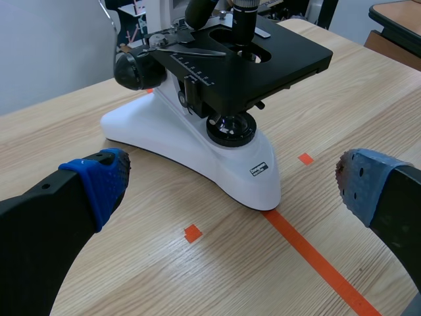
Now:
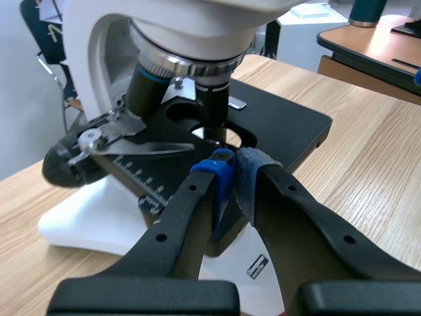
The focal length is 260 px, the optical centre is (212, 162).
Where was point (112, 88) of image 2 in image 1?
[173, 12]
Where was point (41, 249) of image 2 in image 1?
[99, 143]
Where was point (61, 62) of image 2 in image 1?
[119, 8]
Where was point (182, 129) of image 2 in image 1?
[220, 44]
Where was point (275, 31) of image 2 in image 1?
[331, 4]
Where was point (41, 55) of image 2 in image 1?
[102, 0]
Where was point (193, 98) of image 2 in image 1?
[231, 26]
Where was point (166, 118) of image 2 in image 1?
[209, 37]
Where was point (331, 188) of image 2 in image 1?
[338, 138]
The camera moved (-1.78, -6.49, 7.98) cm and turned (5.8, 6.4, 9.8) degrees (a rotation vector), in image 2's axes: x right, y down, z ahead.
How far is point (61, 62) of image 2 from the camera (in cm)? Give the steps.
In image 1: (119, 8)
Lens distortion: small
Corrected for the turn = (119, 8) rotated by (-5.8, -6.4, -9.8) degrees = (67, 55)
Parallax in y = 55 - 62 = -7 px, too small to triangulate
Depth ≈ 115.1 cm
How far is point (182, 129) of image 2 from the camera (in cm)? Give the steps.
In image 1: (220, 44)
Lens distortion: small
Corrected for the turn = (220, 44) rotated by (-5.8, -6.4, -9.8) degrees = (174, 76)
Parallax in y = 76 - 129 = -53 px
Pixels from centre = 76 - 162 = -86 px
Depth = (focal length · move down - pixels from centre · move ahead) / parallax = (260 · (-6.49) - (-86) · 7.98) / (-53) = (-1687.4 - (-686.28)) / (-53) = -1001.12 / (-53) = 18.9 cm
